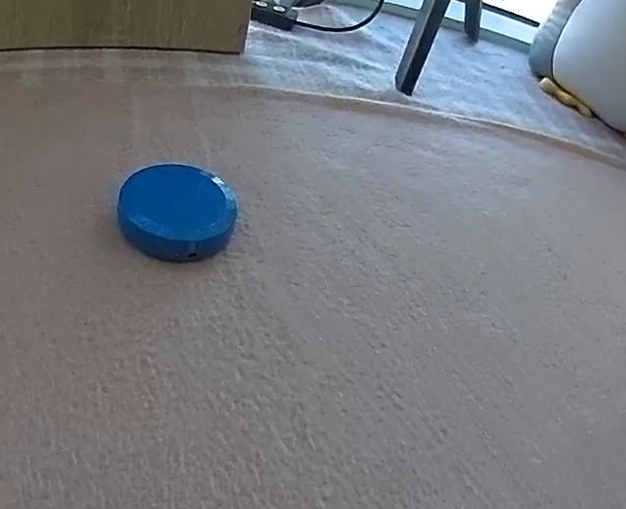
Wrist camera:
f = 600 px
Q1. Judging by depth only, is the spot at [261, 385] nearer to the viewer than the spot at [173, 189]? (Y/N)
A1. Y

Q2. Which has more distance from the camera: the spot at [604, 190] or the blue round disc located at [180, 212]?
A2. spot at [604, 190]

Q3. Please report the distance between the lens and the spot at [78, 242]. I need it in centimetres.
A3. 23.1

Q4. Please compute the straight-line distance between the blue round disc located at [180, 212] and the spot at [208, 304]. I need it in centimetres.
A4. 4.1

Q5. Under 40 centimeters from the camera, the spot at [590, 491]? (Y/N)
A5. Y

Q6. I want to know how far the spot at [208, 304] is from the camera. I need it in centimetres.
A6. 22.7

